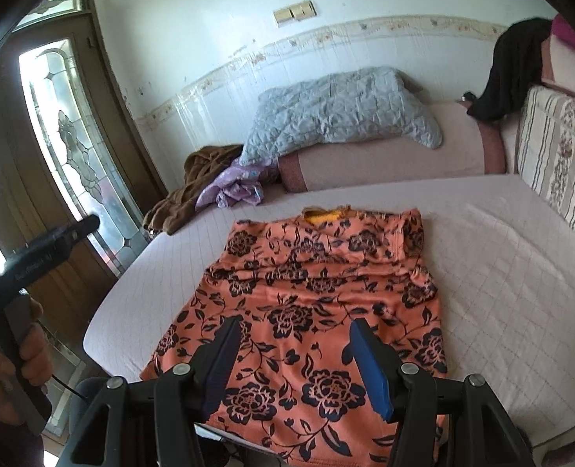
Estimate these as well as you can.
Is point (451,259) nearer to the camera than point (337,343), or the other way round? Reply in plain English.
Point (337,343) is nearer.
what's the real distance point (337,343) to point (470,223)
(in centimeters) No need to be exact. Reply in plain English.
Roughly 39 cm.
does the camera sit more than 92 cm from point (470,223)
Nope.
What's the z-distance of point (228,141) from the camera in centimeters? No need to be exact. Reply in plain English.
It's about 115 cm away.
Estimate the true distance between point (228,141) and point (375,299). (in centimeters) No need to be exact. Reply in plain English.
Roughly 110 cm.
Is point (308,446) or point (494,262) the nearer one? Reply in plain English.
point (308,446)
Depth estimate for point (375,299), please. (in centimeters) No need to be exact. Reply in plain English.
That's 33 cm.
